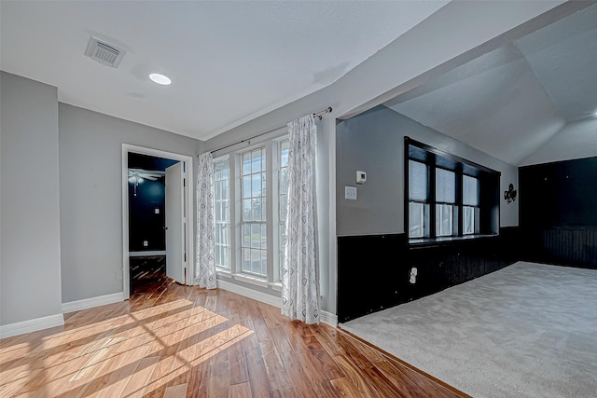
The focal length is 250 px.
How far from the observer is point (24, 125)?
102 inches

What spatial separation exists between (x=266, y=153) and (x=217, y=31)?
165cm

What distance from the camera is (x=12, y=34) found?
6.50ft

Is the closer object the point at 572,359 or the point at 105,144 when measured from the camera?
the point at 572,359

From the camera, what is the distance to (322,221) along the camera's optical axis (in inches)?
108

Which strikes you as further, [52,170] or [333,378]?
[52,170]

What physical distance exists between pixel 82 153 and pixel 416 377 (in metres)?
4.32

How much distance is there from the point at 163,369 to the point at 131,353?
1.47 feet

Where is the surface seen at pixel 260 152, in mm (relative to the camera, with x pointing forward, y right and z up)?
(3637, -540, 667)

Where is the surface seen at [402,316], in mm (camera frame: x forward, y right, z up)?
(2797, 1144, -1293)

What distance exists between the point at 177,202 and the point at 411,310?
13.0 feet

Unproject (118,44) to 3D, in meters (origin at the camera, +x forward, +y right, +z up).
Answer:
(2.06, -1.45, 1.25)

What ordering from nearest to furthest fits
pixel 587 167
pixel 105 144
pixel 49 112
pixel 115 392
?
pixel 115 392 < pixel 49 112 < pixel 105 144 < pixel 587 167

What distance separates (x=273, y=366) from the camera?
192 centimetres

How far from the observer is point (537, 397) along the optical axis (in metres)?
1.54

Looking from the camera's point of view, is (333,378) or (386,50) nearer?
(333,378)

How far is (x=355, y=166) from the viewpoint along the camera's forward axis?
282 cm

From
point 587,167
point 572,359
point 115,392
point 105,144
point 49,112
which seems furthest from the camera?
point 587,167

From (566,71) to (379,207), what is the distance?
273 cm

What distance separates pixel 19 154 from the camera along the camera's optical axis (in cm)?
254

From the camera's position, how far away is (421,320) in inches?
106

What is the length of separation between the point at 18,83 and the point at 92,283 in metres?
2.38

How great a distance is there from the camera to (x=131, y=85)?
2.70m
